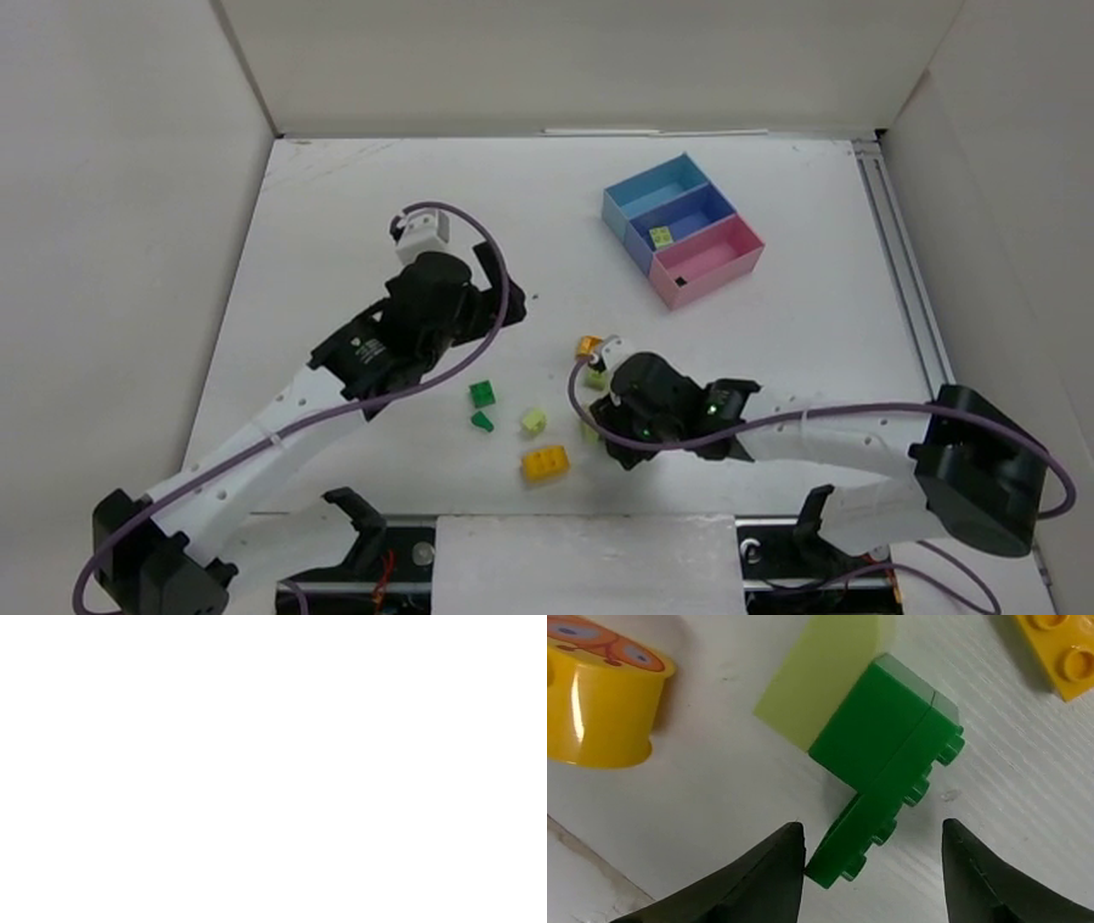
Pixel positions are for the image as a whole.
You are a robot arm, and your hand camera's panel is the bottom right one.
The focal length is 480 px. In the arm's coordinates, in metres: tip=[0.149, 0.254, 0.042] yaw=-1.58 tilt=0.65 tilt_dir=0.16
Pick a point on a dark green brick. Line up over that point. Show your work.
Dark green brick: pixel (885, 759)
Spot straight below the gripper: (872, 830)
Error right in the picture: about 0.007 m
Error up in the picture: about 0.026 m
Picture right, in the arm's axes = (cos(yaw), sin(yaw)) = (cos(-1.58), sin(-1.58)) = (-0.009, -1.000)
Picture up, in the arm's axes = (-sin(yaw), cos(yaw)) = (1.000, -0.009)
Move = error right * picture right + error up * picture up = 0.007 * (-0.009, -1.000) + 0.026 * (1.000, -0.009) = (0.026, -0.007) m
Target = tip + move = (0.149, 0.254) + (0.026, -0.007) = (0.175, 0.247) m
Distance to move = sqrt(0.026^2 + (-0.007)^2) = 0.027 m
Lined up before the move (within 0.02 m)? 0.027 >= 0.02, so no
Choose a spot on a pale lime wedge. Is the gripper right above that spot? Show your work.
Pale lime wedge: pixel (824, 658)
Spot straight below the gripper: (872, 830)
Error right in the picture: about -0.010 m
Error up in the picture: about 0.053 m
Picture right, in the arm's axes = (cos(yaw), sin(yaw)) = (cos(-1.58), sin(-1.58)) = (-0.009, -1.000)
Picture up, in the arm's axes = (-sin(yaw), cos(yaw)) = (1.000, -0.009)
Move = error right * picture right + error up * picture up = -0.010 * (-0.009, -1.000) + 0.053 * (1.000, -0.009) = (0.053, 0.010) m
Target = tip + move = (0.149, 0.254) + (0.053, 0.010) = (0.202, 0.264) m
Distance to move = sqrt(0.053^2 + 0.010^2) = 0.054 m
Lined up (within 0.02 m)? 0.054 >= 0.02, so no
